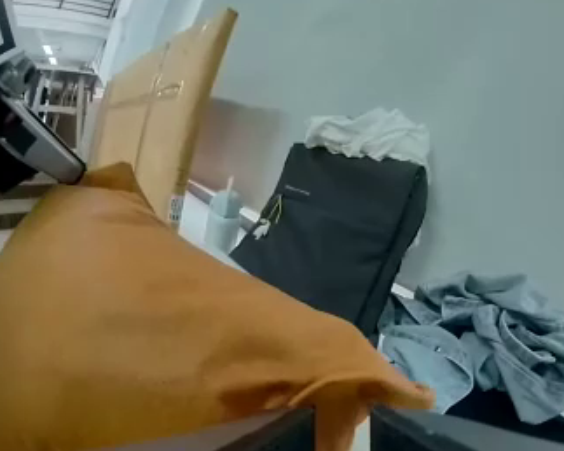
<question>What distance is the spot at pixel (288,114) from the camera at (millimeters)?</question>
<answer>Around 751 mm</answer>
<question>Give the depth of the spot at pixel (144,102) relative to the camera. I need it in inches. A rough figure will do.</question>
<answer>Around 38 in</answer>
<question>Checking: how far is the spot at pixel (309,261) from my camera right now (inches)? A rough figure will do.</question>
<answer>Around 18 in</answer>
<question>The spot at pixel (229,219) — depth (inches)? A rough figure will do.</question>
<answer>Around 26 in</answer>
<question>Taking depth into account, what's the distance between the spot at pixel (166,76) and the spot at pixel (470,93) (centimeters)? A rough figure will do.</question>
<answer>Around 82 cm</answer>
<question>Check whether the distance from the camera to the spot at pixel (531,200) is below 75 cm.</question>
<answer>Yes</answer>
